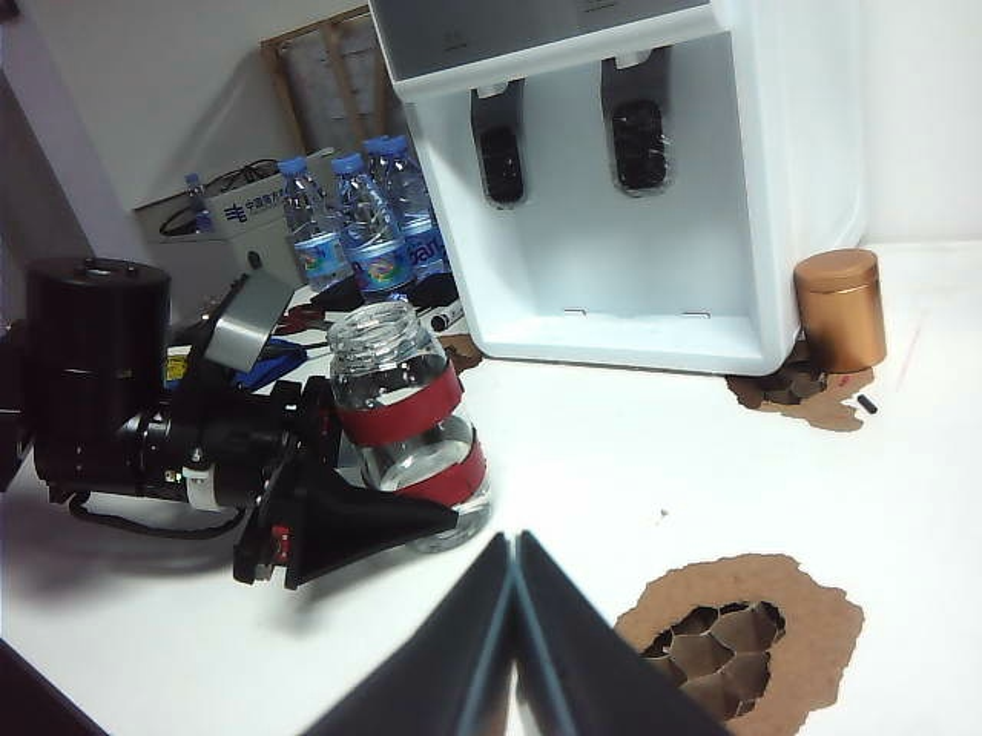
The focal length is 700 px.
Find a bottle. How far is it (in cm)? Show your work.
Location: (376, 252)
Opposite edges: (341, 238), (394, 218)
Span in pixels = √((394 - 341)² + (238 - 218)²) = 57 px
Physical span ≈ 6.5 cm
Depth = focal length × physical span / span in pixels = 700 × 6.5 / 57 = 79.8 cm
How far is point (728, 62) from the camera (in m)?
0.39
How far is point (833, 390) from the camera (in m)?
0.42
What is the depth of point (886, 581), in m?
0.29
